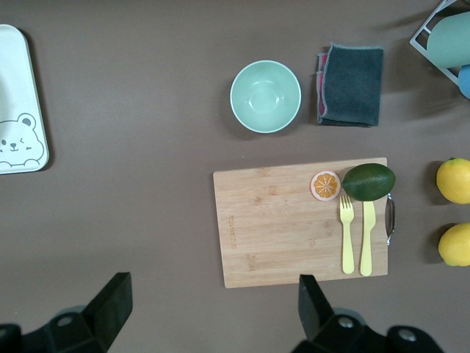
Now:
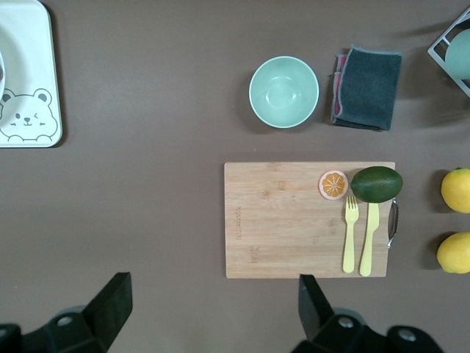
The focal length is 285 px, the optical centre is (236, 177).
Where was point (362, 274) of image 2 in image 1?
[363, 274]
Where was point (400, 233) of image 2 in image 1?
[399, 229]
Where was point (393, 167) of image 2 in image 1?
[385, 162]
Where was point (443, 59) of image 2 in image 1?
[425, 48]
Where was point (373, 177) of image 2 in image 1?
[364, 175]
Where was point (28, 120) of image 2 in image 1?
[14, 145]
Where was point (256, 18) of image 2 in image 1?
[233, 24]
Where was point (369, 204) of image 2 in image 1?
[363, 203]
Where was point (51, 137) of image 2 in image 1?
[38, 161]
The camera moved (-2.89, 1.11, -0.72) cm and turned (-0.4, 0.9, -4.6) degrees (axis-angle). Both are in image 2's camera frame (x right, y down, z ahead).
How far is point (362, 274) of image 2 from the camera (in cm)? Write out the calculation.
In image 1: (363, 274)
Lens distortion: small
Without the rotation = (363, 274) rotated by (0.4, -0.9, 4.6) degrees = (349, 281)
Parallax in x = 349 - 362 = -13 px
Pixels from centre = 349 - 236 = 113 px
Depth = (focal length * move right - pixels from centre * move ahead) / parallax = (285 * (-2.89) - 113 * (-0.72)) / (-13) = (-823.65 - (-81.36)) / (-13) = -742.29 / (-13) = 57.1 cm
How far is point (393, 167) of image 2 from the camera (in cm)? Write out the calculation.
In image 1: (385, 162)
Lens distortion: small
Without the rotation = (385, 162) rotated by (0.4, -0.9, 4.6) degrees = (380, 172)
Parallax in x = 380 - 393 = -13 px
Pixels from centre = 380 - 236 = 144 px
Depth = (focal length * move right - pixels from centre * move ahead) / parallax = (285 * (-2.89) - 144 * (-0.72)) / (-13) = (-823.65 - (-103.68)) / (-13) = -719.97 / (-13) = 55.4 cm
